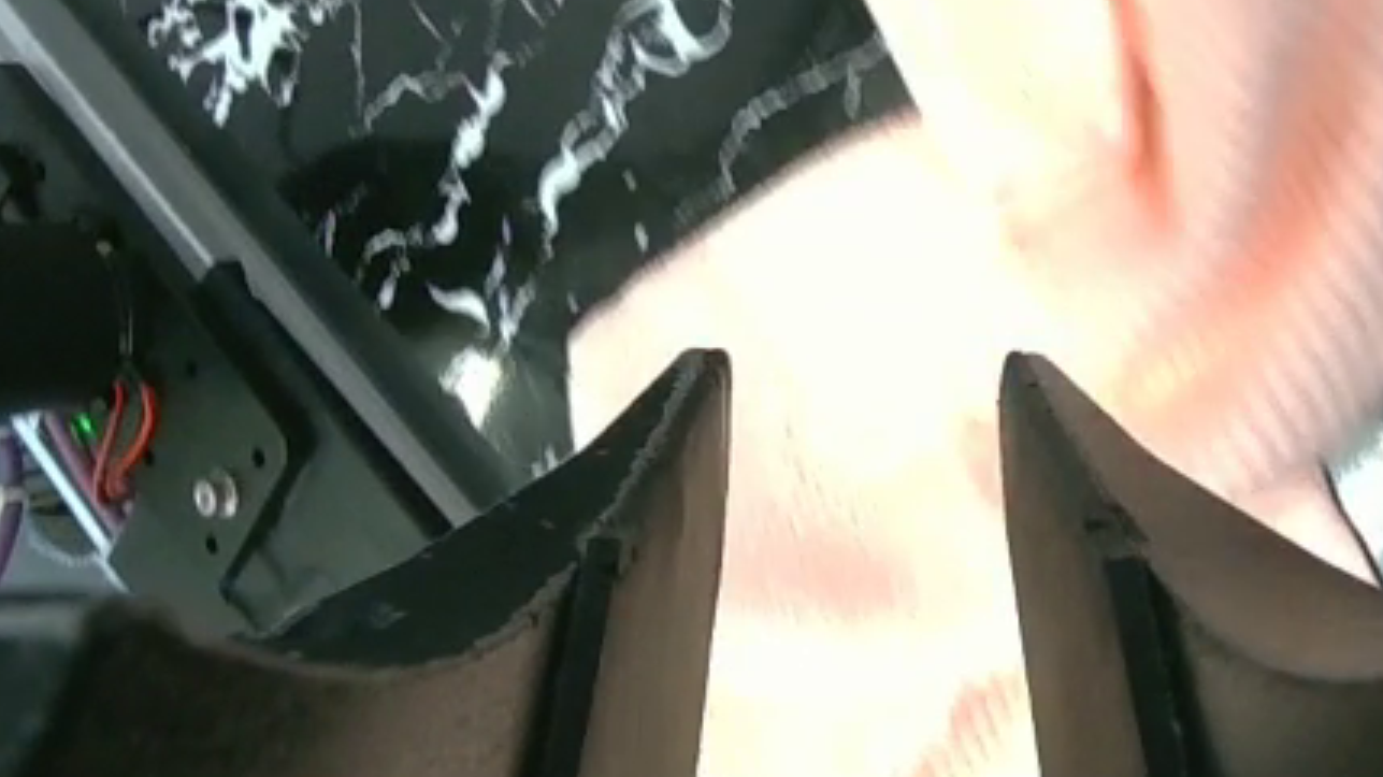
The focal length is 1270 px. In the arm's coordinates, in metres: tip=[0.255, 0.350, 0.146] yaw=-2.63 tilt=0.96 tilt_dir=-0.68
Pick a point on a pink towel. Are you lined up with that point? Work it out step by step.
Pink towel: at (1162, 175)
Where the gripper would land if it went straight down: (1101, 320)
Offset right in the picture ≈ 0.012 m
Offset up in the picture ≈ 0.026 m
Picture right, in the arm's axes = (cos(yaw), sin(yaw)) = (cos(-2.63), sin(-2.63)) = (-0.872, -0.490)
Picture up, in the arm's axes = (-sin(yaw), cos(yaw)) = (0.490, -0.872)
Move = offset right × picture right + offset up × picture up = 0.012 × (-0.872, -0.490) + 0.026 × (0.490, -0.872) = (0.002, -0.029) m
Target = tip + move = (0.255, 0.350) + (0.002, -0.029) = (0.257, 0.321) m
Length of the move = √(0.002² + (-0.029)²) = 0.029 m
Lined up (within 0.02 m)? 0.029 ≥ 0.02, so no
